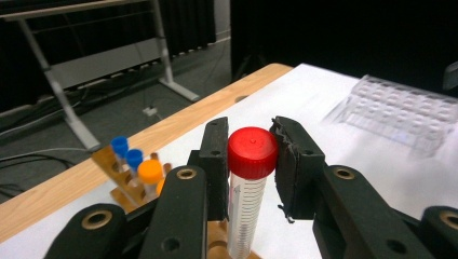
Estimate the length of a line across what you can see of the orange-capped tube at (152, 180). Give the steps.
Physical size ≈ 1.6 cm
Opposite edges: (140, 180), (160, 180)
Size in pixels = 160 - 140 = 20 px
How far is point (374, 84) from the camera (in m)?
0.429
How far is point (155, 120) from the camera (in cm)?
154.2
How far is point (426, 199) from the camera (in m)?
0.317
